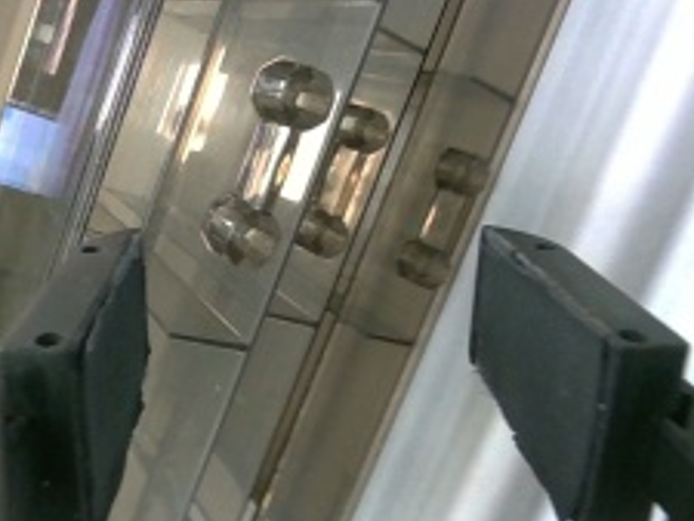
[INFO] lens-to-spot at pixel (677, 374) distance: 3.0 inches
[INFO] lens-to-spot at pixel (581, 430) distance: 3.2 inches
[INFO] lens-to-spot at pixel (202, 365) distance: 5.5 inches
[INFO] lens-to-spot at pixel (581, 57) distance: 7.1 inches
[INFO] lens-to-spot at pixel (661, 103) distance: 6.4 inches
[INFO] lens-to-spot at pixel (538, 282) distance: 3.5 inches
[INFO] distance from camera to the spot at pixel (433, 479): 7.3 inches
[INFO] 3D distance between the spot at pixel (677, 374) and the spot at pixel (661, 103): 4.1 inches
